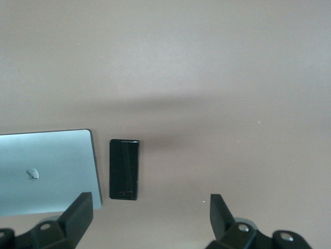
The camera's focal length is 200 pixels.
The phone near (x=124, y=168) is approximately 2.8 inches in width.
